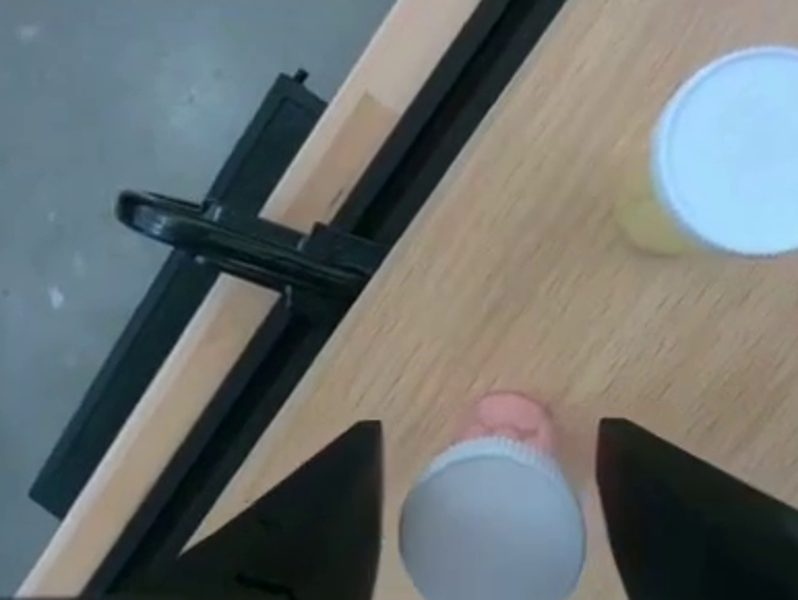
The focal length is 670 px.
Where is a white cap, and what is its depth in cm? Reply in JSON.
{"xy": [761, 160], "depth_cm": 8.4}
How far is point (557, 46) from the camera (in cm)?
14.5
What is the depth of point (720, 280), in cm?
14.4
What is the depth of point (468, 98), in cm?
17.4
